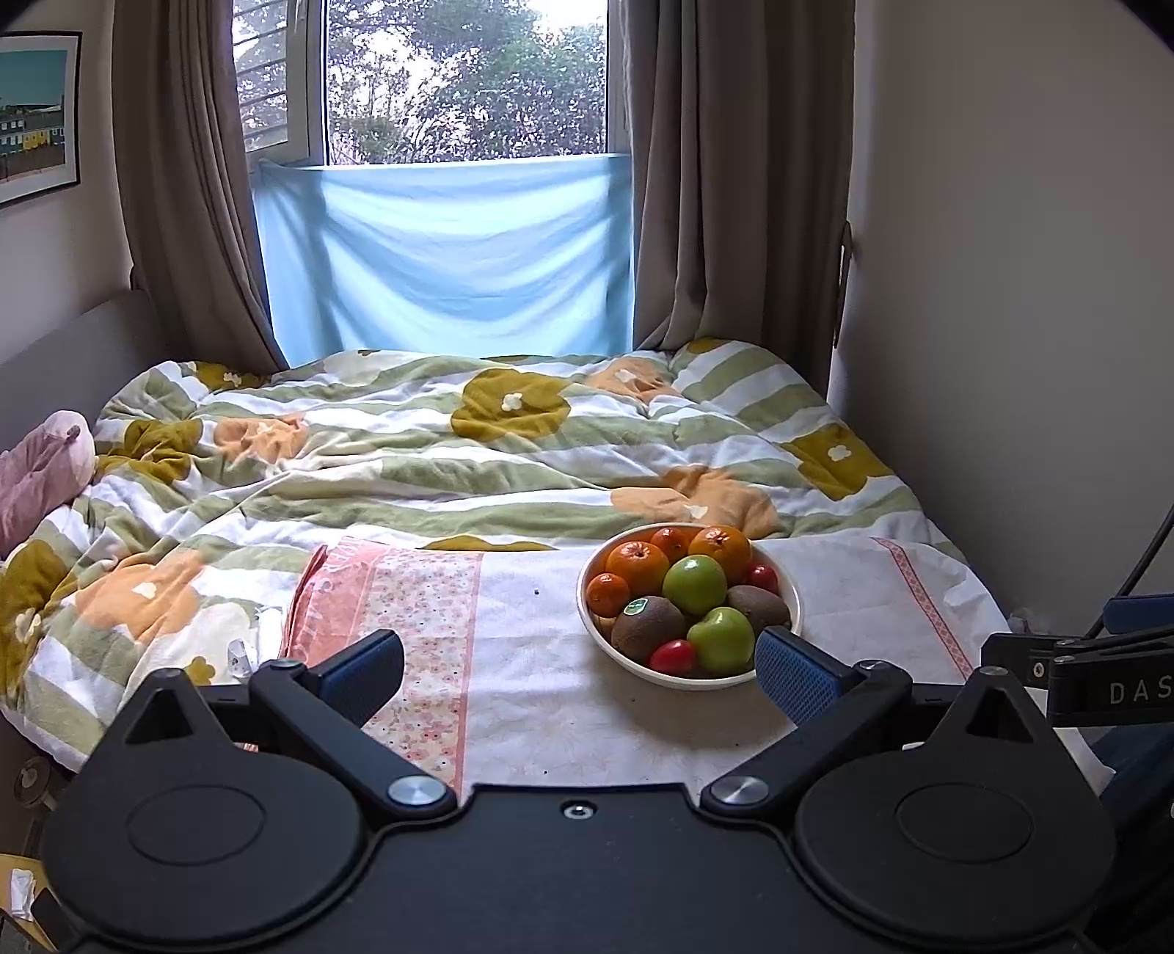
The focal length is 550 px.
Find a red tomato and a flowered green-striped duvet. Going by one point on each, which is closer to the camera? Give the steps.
Red tomato: at (674, 657), depth ≈ 40.2 cm
Flowered green-striped duvet: at (226, 475), depth ≈ 97.9 cm
Compare the depths: 40.2 < 97.9
Answer: red tomato
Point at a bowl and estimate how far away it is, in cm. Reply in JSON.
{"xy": [596, 561], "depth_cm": 50.0}
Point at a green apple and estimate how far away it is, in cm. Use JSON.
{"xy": [695, 581], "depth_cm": 44.9}
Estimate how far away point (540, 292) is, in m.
1.58
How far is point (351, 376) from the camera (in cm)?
132.4
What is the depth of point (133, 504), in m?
0.80
